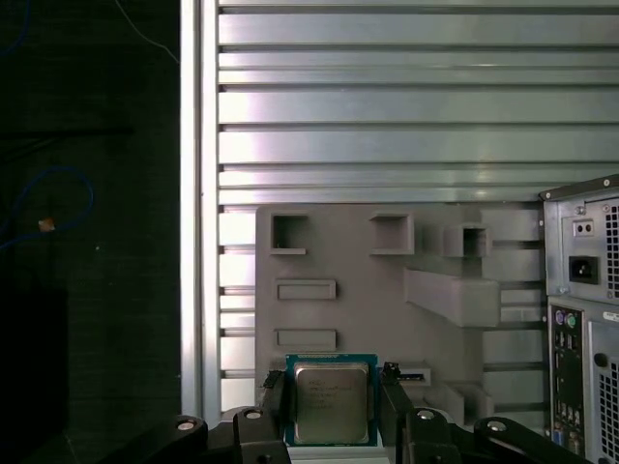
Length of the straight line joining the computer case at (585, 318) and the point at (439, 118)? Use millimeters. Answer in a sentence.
The estimated distance from the point at (439, 118) to the computer case at (585, 318) is 221 millimeters.
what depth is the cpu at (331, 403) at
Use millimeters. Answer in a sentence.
Along the camera's viewing axis, the cpu at (331, 403) is 150 millimeters out.
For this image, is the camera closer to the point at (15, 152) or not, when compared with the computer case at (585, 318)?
Nope.
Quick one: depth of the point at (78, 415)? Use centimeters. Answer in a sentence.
The range from the camera to the point at (78, 415) is 120.0 centimeters.
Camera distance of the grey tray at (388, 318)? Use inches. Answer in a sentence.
The camera sees the grey tray at (388, 318) at a depth of 14.4 inches.
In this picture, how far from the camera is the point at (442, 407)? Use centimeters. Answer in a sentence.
From the viewpoint of this photo, the point at (442, 407) is 35.3 centimeters away.
